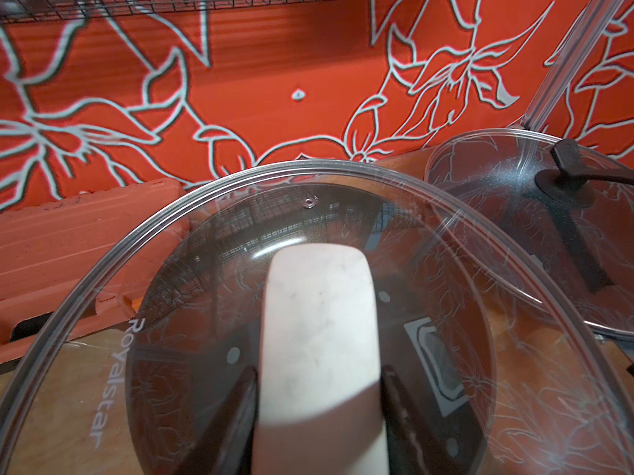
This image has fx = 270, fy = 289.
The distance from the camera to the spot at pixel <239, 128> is 0.399 meters.
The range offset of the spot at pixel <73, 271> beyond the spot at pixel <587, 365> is 0.169 meters.
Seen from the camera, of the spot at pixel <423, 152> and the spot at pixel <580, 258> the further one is the spot at pixel <423, 152>.
